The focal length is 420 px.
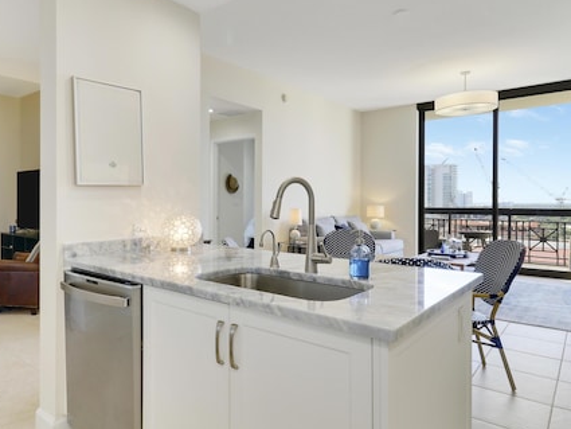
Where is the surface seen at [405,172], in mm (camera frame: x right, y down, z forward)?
(2111, -758, 7892)

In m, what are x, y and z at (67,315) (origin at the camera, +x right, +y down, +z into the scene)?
(-1.09, 0.50, 2.01)

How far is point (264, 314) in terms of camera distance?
133 cm

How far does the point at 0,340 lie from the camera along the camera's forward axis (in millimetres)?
3325

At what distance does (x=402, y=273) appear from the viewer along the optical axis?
6.05ft

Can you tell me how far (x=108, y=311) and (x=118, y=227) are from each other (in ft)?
2.28

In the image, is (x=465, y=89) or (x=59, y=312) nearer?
(x=59, y=312)

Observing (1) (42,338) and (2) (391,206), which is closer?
(1) (42,338)

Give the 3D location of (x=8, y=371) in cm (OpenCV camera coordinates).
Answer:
(-193, 110, 277)

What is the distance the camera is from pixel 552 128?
7.01 m

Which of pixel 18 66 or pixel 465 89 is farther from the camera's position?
pixel 465 89

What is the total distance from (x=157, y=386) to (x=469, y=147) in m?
7.24

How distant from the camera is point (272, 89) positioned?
5.98 metres

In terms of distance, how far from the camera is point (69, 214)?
209cm

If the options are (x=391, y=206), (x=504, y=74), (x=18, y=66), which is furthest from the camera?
(x=391, y=206)

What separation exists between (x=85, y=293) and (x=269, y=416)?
104 cm

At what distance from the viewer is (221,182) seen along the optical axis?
7.61 m

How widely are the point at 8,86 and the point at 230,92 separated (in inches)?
129

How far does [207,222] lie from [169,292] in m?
4.09

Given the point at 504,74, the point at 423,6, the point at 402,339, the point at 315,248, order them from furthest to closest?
the point at 504,74 > the point at 423,6 > the point at 315,248 > the point at 402,339

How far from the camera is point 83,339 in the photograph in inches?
75.0

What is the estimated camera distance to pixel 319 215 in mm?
6925

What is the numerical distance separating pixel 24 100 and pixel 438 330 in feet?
22.7
